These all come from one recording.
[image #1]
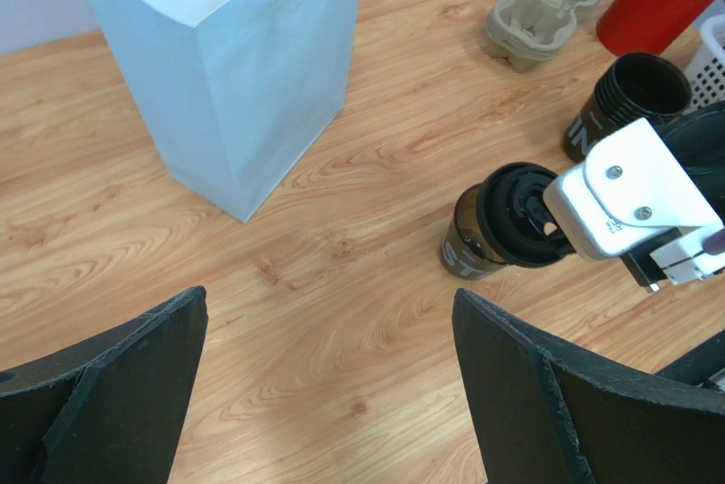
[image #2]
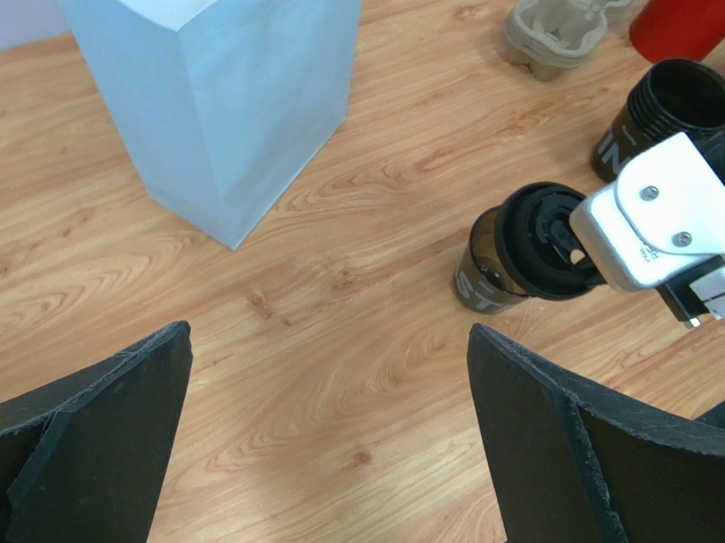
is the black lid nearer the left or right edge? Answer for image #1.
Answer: Right.
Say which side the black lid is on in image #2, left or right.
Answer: Right.
